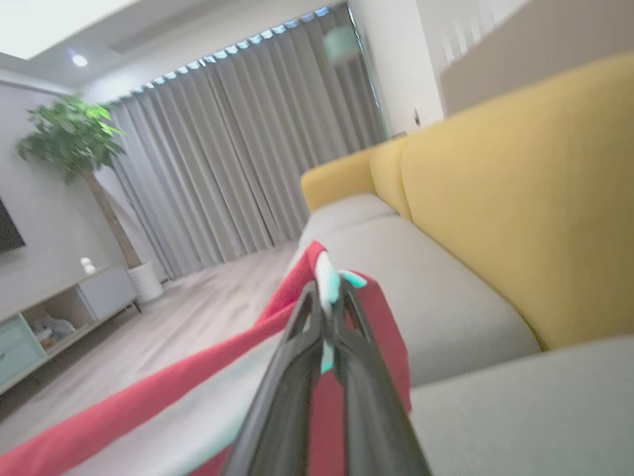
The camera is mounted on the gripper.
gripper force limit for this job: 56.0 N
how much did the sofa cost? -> can't tell the price from a photo.
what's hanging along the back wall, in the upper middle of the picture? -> long curtains
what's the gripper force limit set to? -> 56.0 N
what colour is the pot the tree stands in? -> white
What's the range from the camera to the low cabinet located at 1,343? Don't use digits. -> six feet
